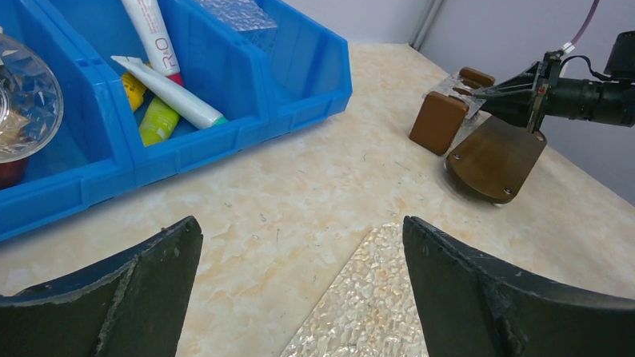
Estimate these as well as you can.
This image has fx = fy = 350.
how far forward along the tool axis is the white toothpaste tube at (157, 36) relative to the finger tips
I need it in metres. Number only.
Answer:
0.32
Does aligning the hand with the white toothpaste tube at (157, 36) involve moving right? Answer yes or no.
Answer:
No.
